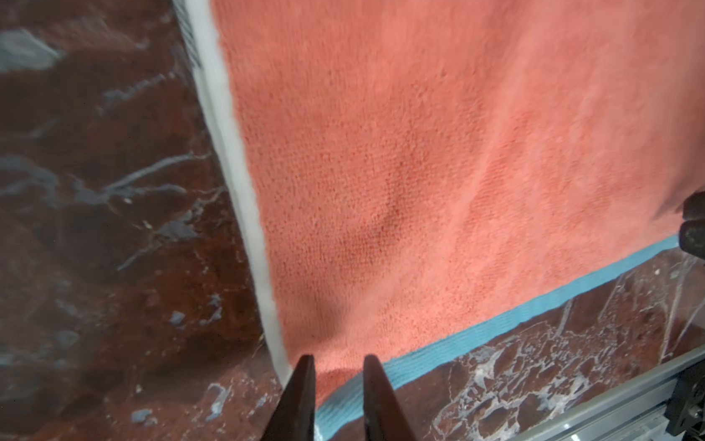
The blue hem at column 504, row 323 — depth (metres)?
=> 0.157
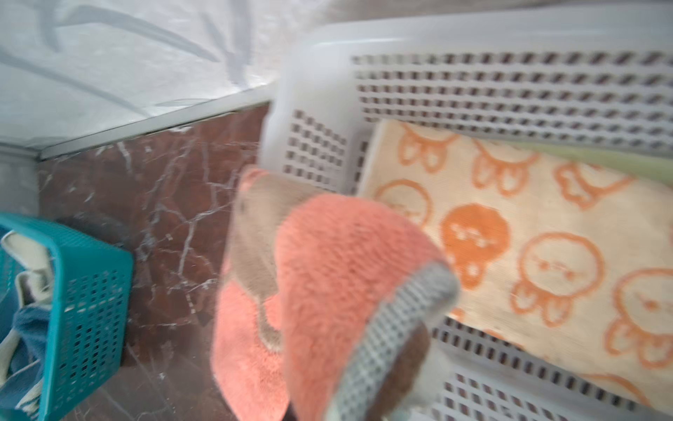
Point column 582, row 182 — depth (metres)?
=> 0.169
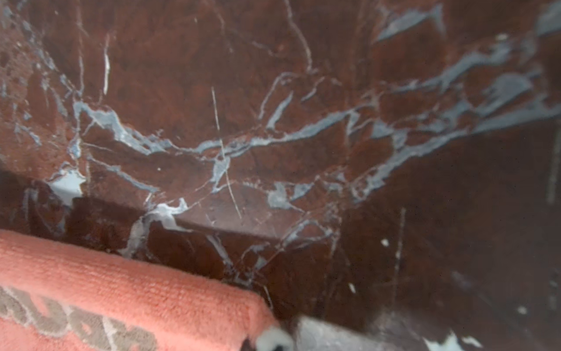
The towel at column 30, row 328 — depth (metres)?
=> 0.137
